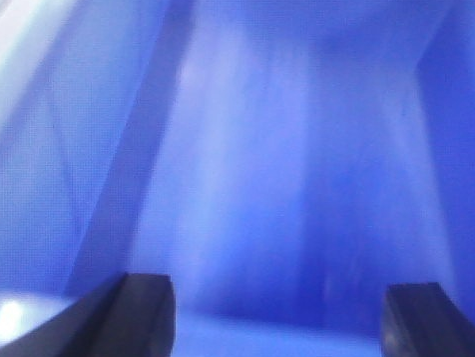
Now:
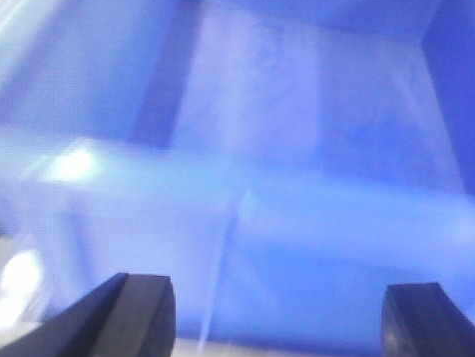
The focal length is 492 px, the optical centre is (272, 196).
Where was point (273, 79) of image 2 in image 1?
[260, 113]
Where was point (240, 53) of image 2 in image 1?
[228, 82]
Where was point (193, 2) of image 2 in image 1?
[181, 22]
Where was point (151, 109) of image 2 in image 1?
[131, 150]
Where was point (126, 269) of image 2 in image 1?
out of view
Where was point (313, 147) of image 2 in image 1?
[297, 192]
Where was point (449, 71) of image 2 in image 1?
[441, 109]
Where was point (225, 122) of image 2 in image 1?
[207, 164]
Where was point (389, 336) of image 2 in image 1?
on the gripper
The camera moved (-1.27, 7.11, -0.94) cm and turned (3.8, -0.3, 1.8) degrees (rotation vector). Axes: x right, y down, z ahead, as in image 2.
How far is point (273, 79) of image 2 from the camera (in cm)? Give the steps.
Match in image 1: (260, 113)
Lens distortion: small
With the camera's turn undone = (260, 113) rotated by (-3.8, 0.3, -1.8) degrees = (261, 147)
Parallax in y = 147 - 79 = 68 px
Pixels from centre = 147 - 196 = -49 px
Depth = (focal length * move down - pixels from centre * move ahead) / parallax = (492 * 7.11 - (-49) * (-0.94)) / 68 = (3498.12 - 46.06) / 68 = 3452.06 / 68 = 50.8 cm
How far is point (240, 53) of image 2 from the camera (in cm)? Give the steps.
Match in image 1: (228, 82)
Lens distortion: small
With the camera's turn undone = (228, 82) rotated by (-3.8, 0.3, -1.8) degrees = (228, 117)
Parallax in y = 117 - 53 = 64 px
Pixels from centre = 117 - 196 = -79 px
Depth = (focal length * move down - pixels from centre * move ahead) / parallax = (492 * 7.11 - (-79) * (-0.94)) / 64 = (3498.12 - 74.26) / 64 = 3423.86 / 64 = 53.5 cm
